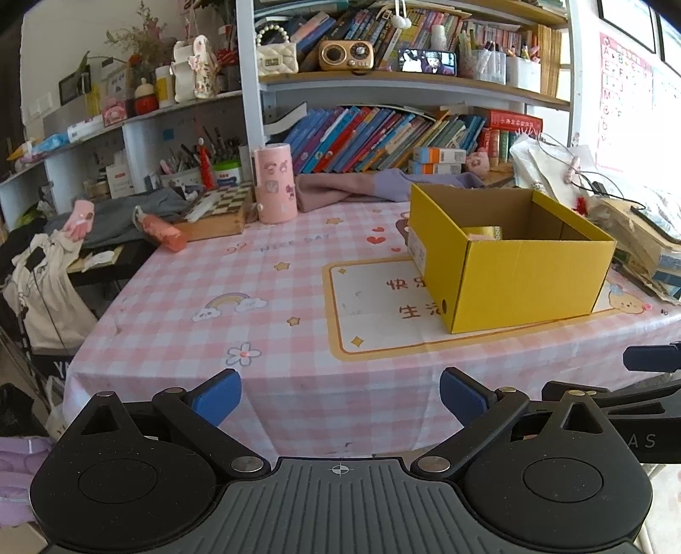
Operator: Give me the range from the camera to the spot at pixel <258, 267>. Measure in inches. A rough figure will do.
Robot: Depth: 19 inches.
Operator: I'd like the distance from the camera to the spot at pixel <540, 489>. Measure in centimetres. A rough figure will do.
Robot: Roughly 5 centimetres.
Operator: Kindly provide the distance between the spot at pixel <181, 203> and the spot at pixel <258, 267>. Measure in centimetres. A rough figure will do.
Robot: They're about 36 centimetres apart.
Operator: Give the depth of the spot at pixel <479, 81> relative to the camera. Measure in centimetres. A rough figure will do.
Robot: Its depth is about 62 centimetres.
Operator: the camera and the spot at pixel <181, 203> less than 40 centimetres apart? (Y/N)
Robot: N
